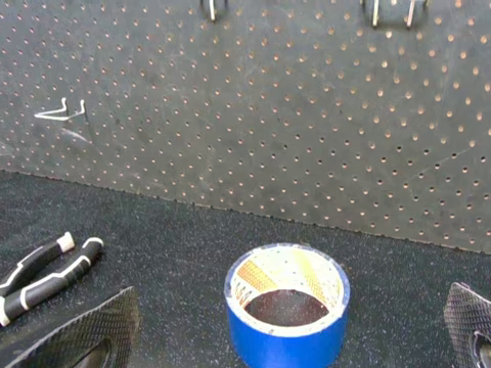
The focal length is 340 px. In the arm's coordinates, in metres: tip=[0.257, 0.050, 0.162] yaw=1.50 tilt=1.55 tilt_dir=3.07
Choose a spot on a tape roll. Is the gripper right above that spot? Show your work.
Tape roll: at (286, 306)
Spot straight below the gripper: below the image
Offset right in the image ≈ -0.003 m
Offset up in the image ≈ 0.129 m
Image right, in the arm's axes = (cos(yaw), sin(yaw)) = (cos(1.50), sin(1.50)) = (0.071, 0.997)
Image up, in the arm's axes = (-sin(yaw), cos(yaw)) = (-0.997, 0.071)
Move = offset right · image right + offset up · image up = -0.003 · (0.071, 0.997) + 0.129 · (-0.997, 0.071) = (-0.129, 0.006) m
New position = tip + move = (0.257, 0.050) + (-0.129, 0.006) = (0.128, 0.056) m
Length of the move = √((-0.129)² + 0.006²) = 0.129 m
Lined up (within 0.02 m)? 0.129 ≥ 0.02, so no
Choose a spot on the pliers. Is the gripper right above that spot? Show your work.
Pliers: at (41, 291)
Spot straight below the gripper: below the image
Offset right in the image ≈ -0.215 m
Offset up in the image ≈ 0.129 m
Image right, in the arm's axes = (cos(yaw), sin(yaw)) = (cos(1.50), sin(1.50)) = (0.071, 0.997)
Image up, in the arm's axes = (-sin(yaw), cos(yaw)) = (-0.997, 0.071)
Move = offset right · image right + offset up · image up = -0.215 · (0.071, 0.997) + 0.129 · (-0.997, 0.071) = (-0.144, -0.205) m
New position = tip + move = (0.257, 0.050) + (-0.144, -0.205) = (0.113, -0.155) m
Length of the move = √((-0.144)² + (-0.205)²) = 0.251 m
Lined up (within 0.02 m)? 0.251 ≥ 0.02, so no
